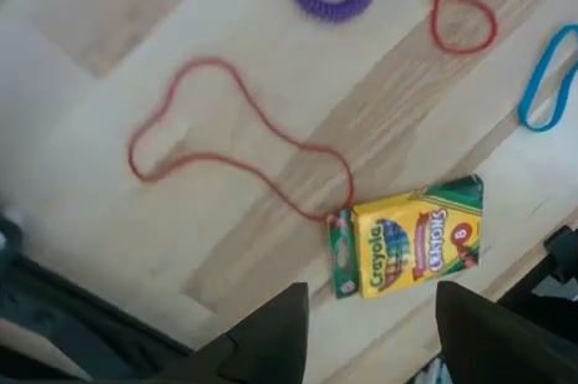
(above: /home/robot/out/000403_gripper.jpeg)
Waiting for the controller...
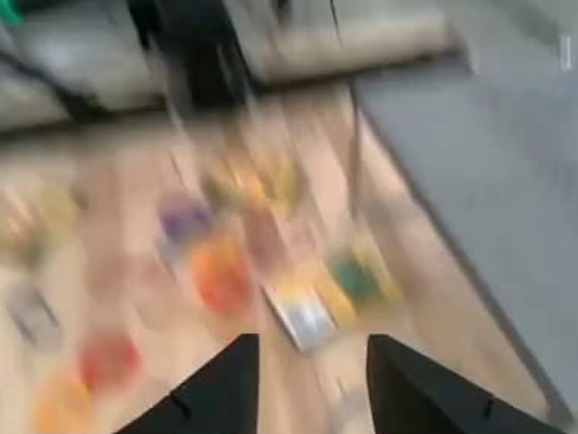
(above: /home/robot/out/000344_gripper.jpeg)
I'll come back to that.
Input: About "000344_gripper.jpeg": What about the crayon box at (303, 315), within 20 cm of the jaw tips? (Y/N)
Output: N.
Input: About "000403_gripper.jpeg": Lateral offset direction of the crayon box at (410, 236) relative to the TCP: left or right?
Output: right
